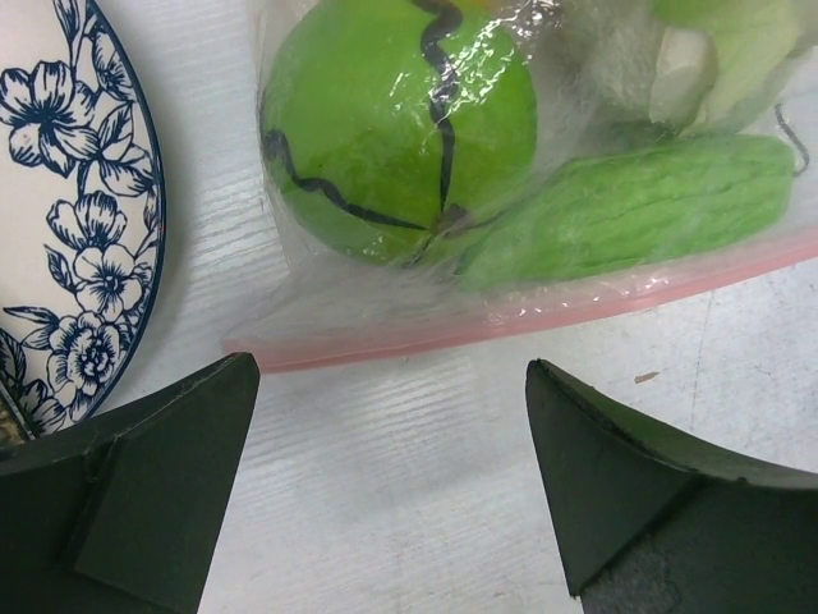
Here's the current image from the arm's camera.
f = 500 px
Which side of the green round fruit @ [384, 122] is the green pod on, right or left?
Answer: Right
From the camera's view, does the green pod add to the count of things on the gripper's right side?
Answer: Yes
